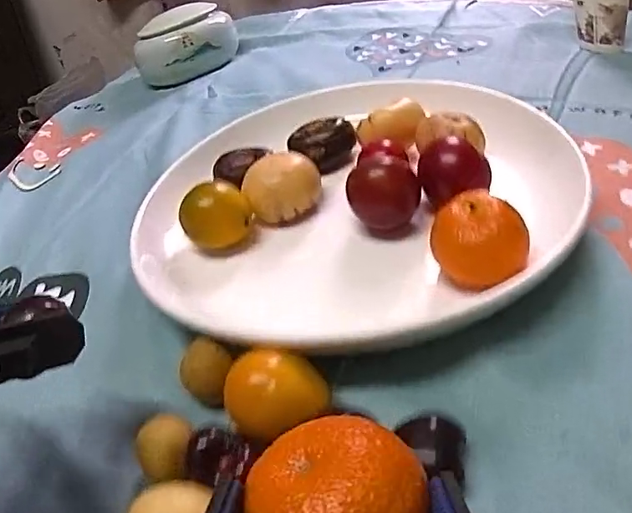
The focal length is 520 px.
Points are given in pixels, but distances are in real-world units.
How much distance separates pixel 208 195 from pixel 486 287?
154 millimetres

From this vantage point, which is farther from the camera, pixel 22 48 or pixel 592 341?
pixel 22 48

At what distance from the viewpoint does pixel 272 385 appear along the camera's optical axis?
179 mm

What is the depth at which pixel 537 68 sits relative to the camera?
0.44 meters

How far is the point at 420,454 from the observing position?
156 mm

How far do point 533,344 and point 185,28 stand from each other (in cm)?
55.7

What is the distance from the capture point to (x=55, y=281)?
12.84 inches

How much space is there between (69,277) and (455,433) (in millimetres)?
275

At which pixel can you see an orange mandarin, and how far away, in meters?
(338, 509), 0.096 meters

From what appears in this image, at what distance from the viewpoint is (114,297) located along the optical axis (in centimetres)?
29.4

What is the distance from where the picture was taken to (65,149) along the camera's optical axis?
21.05 inches

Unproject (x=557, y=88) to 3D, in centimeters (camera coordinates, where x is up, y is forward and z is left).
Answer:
(15.5, 39.7, -20.4)

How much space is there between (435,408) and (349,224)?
127 mm

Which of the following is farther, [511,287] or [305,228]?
[305,228]

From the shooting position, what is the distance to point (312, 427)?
0.12m

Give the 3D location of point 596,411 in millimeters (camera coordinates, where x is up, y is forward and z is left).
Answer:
(-56, 170, -108)

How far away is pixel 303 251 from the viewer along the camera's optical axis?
276mm

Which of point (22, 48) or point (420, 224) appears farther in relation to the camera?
point (22, 48)
